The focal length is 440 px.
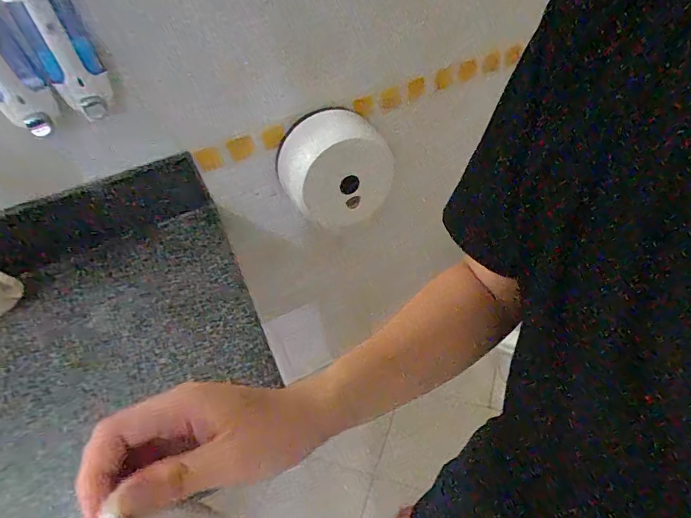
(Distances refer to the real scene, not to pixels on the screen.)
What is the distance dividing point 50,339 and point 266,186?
49.1 cm

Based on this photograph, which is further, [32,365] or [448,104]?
[448,104]

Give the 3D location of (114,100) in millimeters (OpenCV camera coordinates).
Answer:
(-375, -260, 761)

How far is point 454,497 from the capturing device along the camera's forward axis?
35.4 cm

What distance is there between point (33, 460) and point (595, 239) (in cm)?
74.9

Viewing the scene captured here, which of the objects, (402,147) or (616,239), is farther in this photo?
(402,147)

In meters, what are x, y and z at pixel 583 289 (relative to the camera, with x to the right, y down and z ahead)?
(0.196, 0.025, 0.343)

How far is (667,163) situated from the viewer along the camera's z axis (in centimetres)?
29.3

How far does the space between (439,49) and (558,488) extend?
85.4 cm

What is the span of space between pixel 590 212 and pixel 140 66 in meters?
0.82

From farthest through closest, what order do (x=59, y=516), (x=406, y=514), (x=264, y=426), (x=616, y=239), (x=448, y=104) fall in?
1. (x=448, y=104)
2. (x=59, y=516)
3. (x=406, y=514)
4. (x=616, y=239)
5. (x=264, y=426)

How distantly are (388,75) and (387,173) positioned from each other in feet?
0.71

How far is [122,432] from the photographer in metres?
0.24

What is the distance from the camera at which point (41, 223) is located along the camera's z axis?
2.873ft

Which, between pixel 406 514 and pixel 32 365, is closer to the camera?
pixel 406 514

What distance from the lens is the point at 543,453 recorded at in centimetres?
34.3

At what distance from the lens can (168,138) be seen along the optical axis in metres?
0.88

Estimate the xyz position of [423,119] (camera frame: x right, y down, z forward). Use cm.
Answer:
(18.1, -31.9, 98.6)

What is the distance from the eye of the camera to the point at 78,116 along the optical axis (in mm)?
760

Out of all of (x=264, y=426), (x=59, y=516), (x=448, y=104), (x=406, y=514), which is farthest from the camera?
(x=448, y=104)

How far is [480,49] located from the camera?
0.96 meters

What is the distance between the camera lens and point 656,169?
0.30 metres

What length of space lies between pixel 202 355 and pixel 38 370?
26.3 cm
